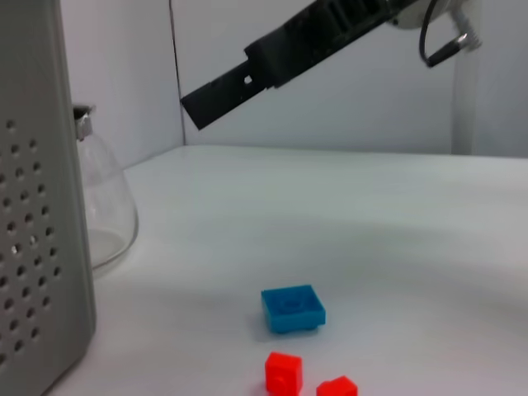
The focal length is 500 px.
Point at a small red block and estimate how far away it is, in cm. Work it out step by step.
Location: (283, 367)
Edges: (266, 374), (301, 374)
Apparent size = 301 - 266 = 35 px
True size ~ 1.7 cm
Distance = focal length * true size / apparent size = 500 * 1.7 / 35 = 24.3 cm
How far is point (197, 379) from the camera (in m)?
0.25
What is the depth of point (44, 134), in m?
0.23
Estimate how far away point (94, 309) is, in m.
0.28
